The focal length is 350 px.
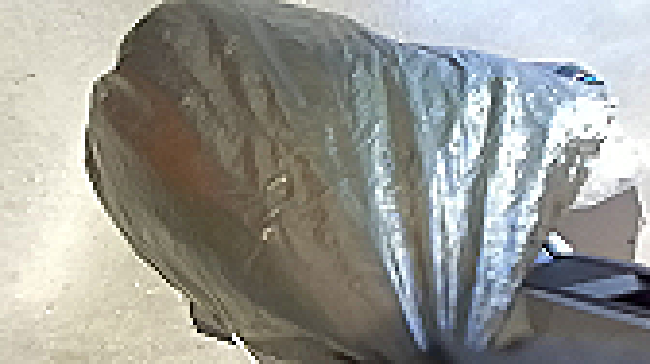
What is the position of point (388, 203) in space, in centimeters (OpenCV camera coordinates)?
(2.2, 0.7, 12.1)

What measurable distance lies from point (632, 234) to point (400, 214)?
67.2 centimetres

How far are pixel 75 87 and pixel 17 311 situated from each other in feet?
1.304

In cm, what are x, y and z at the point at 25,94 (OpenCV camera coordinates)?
(-47.5, -13.9, 55.5)

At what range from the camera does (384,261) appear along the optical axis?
0.376 feet

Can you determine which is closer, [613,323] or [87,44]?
[613,323]

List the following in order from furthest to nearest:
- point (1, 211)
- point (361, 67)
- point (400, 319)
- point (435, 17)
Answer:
point (435, 17), point (1, 211), point (361, 67), point (400, 319)

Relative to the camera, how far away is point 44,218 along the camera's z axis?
59.6 cm

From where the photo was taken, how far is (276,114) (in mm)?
141

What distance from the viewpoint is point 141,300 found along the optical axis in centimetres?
67.4

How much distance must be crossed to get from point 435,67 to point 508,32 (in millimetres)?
941

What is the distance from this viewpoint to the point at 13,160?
1.862 ft

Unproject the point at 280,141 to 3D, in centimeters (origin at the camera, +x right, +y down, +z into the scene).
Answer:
(-1.7, -1.6, 13.6)

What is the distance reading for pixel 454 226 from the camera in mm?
122

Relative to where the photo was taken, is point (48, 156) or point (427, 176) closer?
point (427, 176)

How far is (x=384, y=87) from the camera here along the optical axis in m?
0.140

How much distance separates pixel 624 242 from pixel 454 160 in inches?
24.87

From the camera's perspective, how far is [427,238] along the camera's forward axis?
11.8 cm

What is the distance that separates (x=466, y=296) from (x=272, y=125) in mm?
95

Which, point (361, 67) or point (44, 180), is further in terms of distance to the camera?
point (44, 180)

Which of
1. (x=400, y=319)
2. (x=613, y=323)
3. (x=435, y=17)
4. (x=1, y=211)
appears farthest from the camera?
(x=435, y=17)

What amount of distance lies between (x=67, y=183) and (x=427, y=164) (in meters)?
0.659

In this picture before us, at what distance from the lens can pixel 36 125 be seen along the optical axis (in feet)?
1.861
